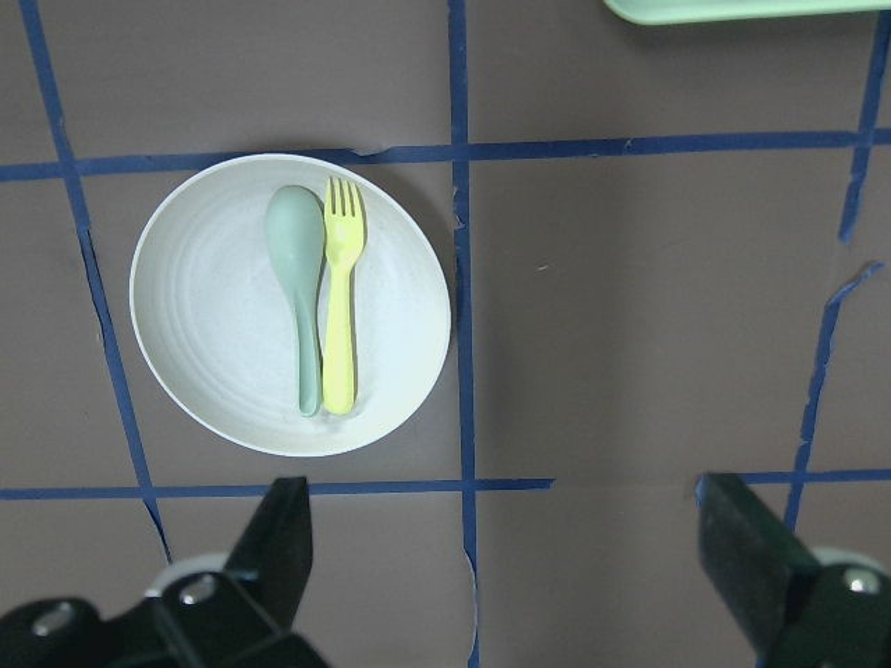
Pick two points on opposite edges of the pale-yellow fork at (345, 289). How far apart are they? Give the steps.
Real size ~ 15.5 cm
Edge pixels: (344, 414), (346, 178)
Size in pixels = sqrt((346 - 344)**2 + (414 - 178)**2) = 236 px
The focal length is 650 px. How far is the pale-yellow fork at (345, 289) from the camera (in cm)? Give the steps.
Depth = focal length * real size / size in pixels = 650 * 15.5 / 236 = 42.7 cm
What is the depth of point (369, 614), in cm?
52.1
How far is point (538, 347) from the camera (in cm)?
43.5
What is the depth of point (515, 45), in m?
0.366
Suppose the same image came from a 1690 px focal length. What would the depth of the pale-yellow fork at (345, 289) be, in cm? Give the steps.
Depth = focal length * real size / size in pixels = 1690 * 15.5 / 236 = 111.0 cm
